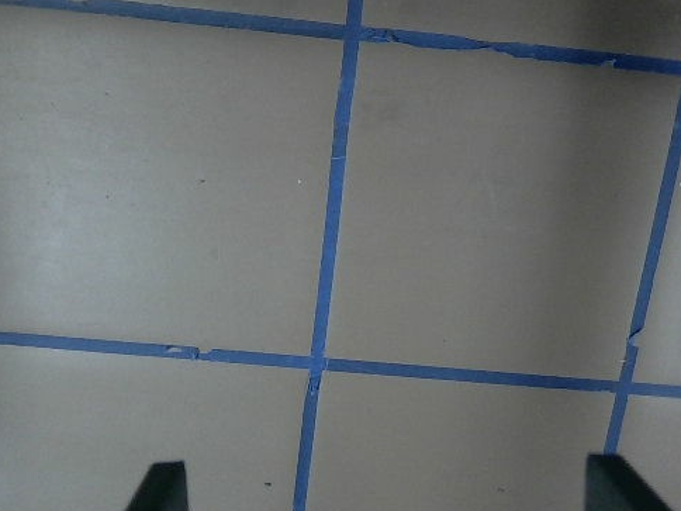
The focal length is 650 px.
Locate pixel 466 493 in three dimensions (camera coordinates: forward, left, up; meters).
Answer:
(0.529, -0.100, -0.189)

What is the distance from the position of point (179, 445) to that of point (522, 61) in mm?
379

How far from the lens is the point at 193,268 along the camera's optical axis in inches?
18.58

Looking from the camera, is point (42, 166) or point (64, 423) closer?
point (42, 166)

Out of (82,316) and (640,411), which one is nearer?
(82,316)

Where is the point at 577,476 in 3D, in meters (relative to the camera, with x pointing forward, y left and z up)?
(0.530, -0.189, -0.176)

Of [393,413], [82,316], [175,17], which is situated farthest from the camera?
[393,413]

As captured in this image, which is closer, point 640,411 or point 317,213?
point 317,213

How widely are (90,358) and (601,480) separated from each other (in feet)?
1.389

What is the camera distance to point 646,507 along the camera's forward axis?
12.1 cm

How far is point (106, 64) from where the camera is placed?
43.3 cm

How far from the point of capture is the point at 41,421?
49.6cm

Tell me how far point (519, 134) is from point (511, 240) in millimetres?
76

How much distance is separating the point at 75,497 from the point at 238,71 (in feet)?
1.151

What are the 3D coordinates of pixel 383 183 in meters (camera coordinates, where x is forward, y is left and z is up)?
(0.463, -0.030, 0.051)

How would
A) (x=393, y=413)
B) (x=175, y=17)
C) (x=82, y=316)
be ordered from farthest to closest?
(x=393, y=413) > (x=82, y=316) > (x=175, y=17)

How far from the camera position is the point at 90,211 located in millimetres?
458

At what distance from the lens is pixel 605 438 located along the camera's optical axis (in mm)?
522

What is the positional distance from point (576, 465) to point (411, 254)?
0.726 feet

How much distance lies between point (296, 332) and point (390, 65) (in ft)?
0.668

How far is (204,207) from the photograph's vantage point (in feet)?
1.513

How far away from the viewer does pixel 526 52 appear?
1.457 feet

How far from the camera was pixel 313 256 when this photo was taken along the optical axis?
47.4cm
